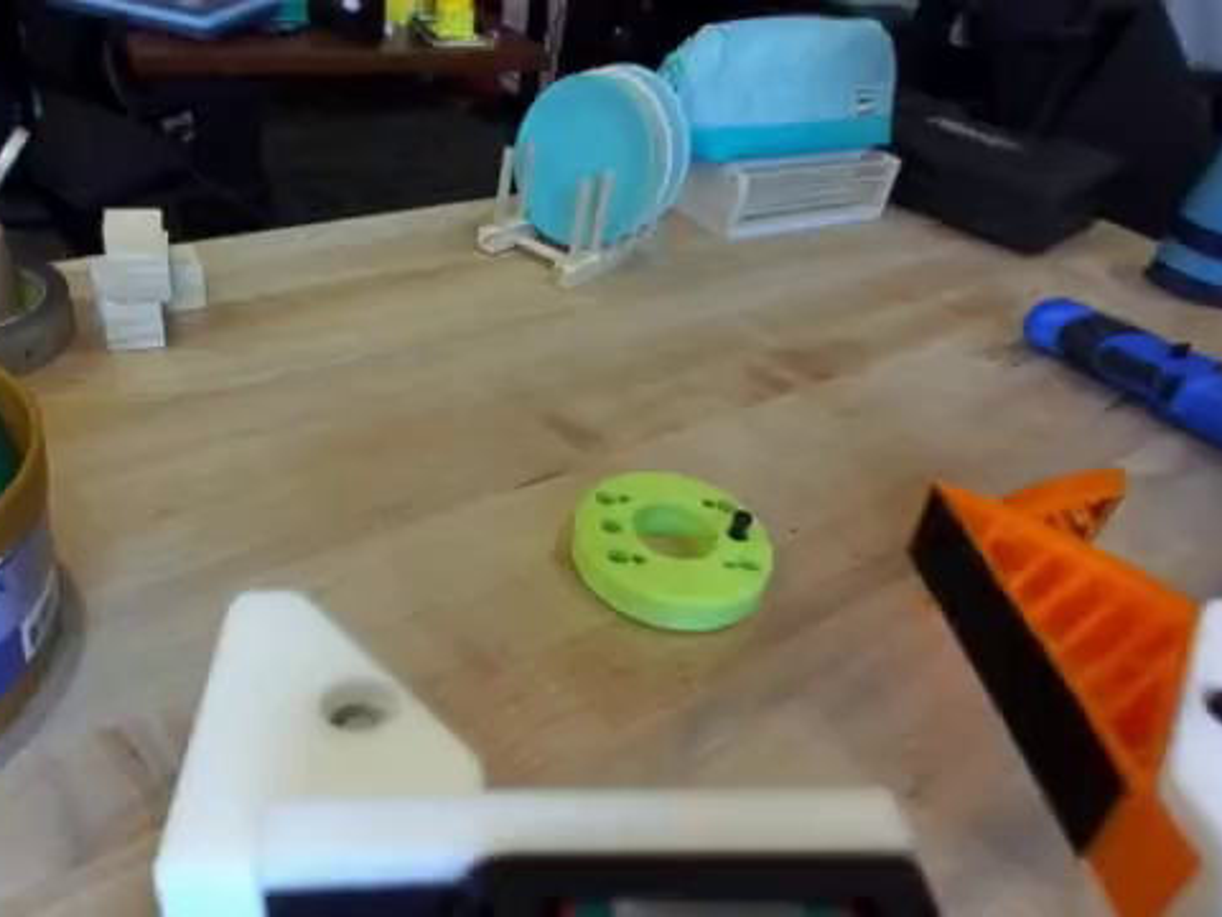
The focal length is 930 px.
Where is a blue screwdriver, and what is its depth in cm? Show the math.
Pixel: (1182, 383)
Edges: (1159, 416), (1193, 350)
Apparent size = √((1193 − 1159)² + (416 − 350)²) = 74 px
Physical size ≈ 4.5 cm
Depth = focal length × physical size ÷ apparent size = 930 × 4.5 ÷ 74 = 56.6 cm
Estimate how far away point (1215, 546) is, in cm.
49.5
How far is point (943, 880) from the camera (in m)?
0.32
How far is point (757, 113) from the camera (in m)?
0.73
